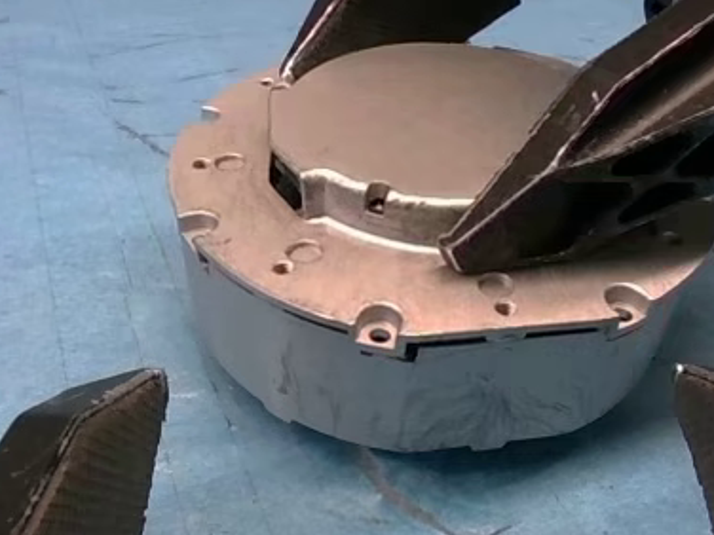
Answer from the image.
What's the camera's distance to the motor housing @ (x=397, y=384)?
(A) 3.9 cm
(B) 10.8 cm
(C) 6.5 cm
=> B
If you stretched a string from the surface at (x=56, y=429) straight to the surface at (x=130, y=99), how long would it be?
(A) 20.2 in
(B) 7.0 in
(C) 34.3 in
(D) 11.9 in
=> B
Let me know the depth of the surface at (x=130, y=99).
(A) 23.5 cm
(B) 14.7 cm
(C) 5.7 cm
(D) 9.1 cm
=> A
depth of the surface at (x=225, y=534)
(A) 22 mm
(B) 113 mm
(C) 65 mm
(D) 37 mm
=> B
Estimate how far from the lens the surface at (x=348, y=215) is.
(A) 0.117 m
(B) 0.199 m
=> A
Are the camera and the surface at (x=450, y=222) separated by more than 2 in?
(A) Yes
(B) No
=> A
